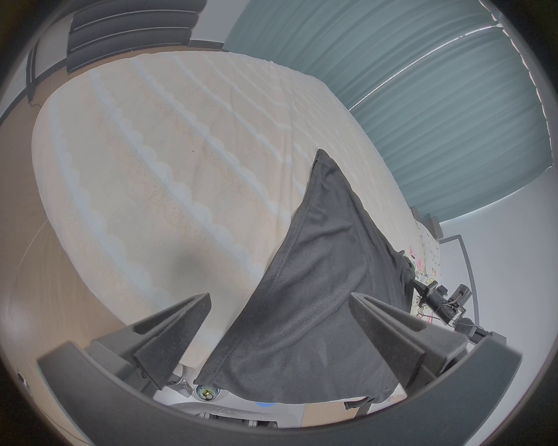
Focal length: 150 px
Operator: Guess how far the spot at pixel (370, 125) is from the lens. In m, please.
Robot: 1.124
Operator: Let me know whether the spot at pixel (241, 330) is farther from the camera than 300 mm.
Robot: No
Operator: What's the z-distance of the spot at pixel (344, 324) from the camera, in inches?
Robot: 7.5
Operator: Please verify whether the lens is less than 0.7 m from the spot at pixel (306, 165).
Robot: Yes
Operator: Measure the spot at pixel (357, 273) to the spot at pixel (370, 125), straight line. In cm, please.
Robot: 152.3
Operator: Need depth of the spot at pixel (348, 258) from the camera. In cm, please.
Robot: 24.4
